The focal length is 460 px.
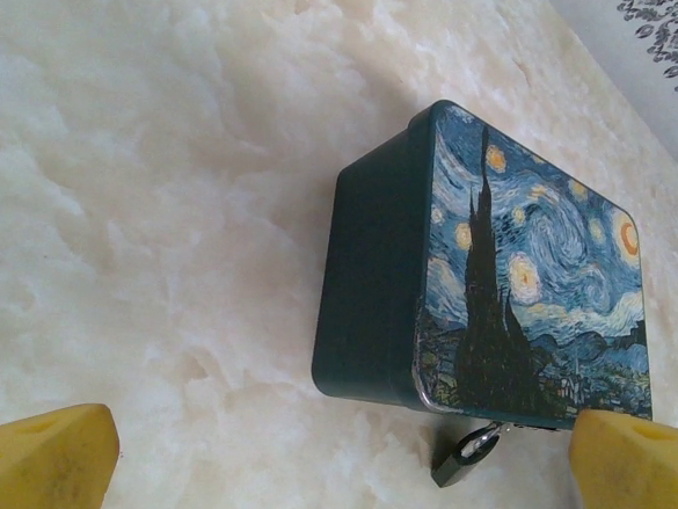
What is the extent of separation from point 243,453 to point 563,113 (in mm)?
391

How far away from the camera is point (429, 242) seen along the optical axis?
0.565 feet

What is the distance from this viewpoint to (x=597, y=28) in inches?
18.13

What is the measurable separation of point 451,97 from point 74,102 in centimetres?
23.7

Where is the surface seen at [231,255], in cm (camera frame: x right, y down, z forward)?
(-4.9, 0.1, 20.7)

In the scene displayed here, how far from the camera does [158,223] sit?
7.57 inches

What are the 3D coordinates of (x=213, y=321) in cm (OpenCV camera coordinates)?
(-5.4, 2.9, 19.6)

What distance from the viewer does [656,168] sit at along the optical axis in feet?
1.66

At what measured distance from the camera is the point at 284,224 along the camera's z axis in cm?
22.6

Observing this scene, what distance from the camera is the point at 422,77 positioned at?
0.31 m

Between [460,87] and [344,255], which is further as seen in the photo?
[460,87]

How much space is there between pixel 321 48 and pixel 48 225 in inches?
6.86

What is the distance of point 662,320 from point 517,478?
267 millimetres

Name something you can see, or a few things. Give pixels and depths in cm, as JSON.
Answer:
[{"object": "padlock", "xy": [469, 456], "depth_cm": 22.3}]

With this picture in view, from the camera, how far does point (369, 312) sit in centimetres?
18.8

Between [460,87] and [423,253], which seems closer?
[423,253]

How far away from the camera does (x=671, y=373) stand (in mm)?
426
